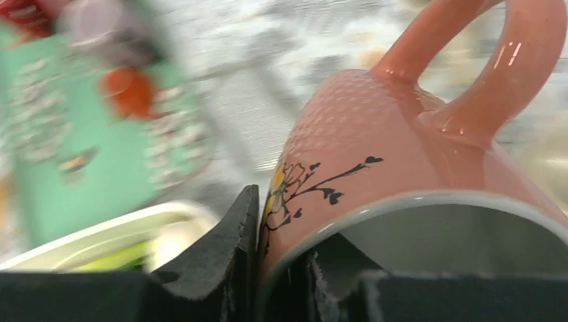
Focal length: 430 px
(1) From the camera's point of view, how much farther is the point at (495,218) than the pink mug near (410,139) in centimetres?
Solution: 2.8
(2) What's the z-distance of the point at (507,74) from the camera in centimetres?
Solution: 8.8
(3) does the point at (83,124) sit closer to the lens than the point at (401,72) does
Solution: No.
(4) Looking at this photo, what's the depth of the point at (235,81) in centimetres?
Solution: 52.8
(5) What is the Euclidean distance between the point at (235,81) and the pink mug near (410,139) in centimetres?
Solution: 44.6
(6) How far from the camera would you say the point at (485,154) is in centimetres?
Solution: 9.6
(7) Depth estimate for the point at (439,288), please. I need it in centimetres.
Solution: 3.4
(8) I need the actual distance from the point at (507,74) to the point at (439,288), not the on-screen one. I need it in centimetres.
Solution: 6.9
